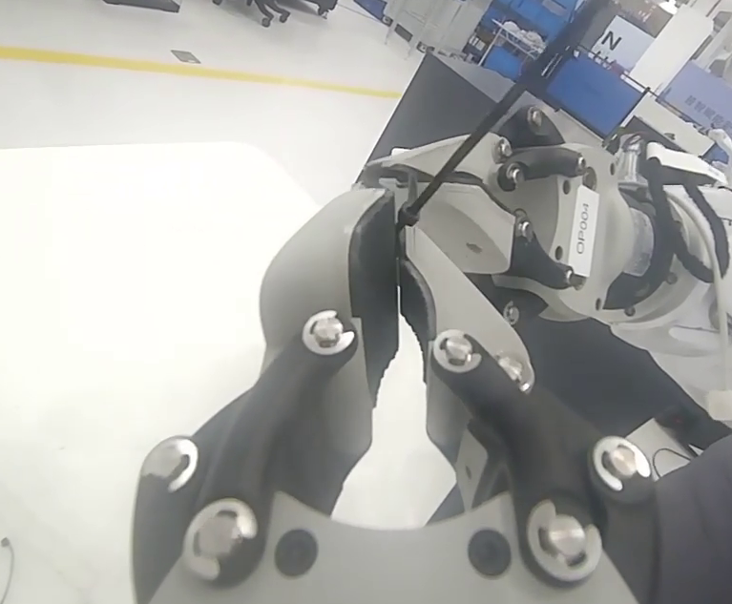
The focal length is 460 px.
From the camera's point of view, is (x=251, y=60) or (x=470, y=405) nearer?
(x=470, y=405)

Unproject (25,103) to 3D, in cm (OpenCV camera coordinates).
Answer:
(-122.5, -70.1, 158.5)

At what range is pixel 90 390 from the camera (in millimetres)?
395

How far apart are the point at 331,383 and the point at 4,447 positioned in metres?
0.365

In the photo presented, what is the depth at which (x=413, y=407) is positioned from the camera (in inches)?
21.34

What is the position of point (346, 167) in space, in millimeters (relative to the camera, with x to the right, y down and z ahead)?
(-105, -724, 2414)

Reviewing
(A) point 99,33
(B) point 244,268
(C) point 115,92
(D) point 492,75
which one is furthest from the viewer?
(A) point 99,33

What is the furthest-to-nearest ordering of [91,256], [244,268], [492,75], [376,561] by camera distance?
[492,75] > [244,268] > [91,256] > [376,561]

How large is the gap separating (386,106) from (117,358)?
11.044 feet

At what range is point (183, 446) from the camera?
80mm

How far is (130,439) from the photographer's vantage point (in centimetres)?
38.5

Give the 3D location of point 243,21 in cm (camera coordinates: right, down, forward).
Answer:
(-92.7, -208.2, 319.3)

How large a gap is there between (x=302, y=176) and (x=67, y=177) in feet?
5.483

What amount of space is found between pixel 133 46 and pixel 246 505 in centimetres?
277.2

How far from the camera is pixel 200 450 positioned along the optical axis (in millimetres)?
79

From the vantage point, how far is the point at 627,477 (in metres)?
0.071

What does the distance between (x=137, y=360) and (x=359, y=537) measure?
16.50 inches

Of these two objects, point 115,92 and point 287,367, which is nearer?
point 287,367

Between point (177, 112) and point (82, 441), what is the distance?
198.3 centimetres

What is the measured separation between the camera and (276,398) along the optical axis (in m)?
0.083

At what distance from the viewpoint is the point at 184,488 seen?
0.245 ft

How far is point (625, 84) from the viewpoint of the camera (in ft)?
17.182
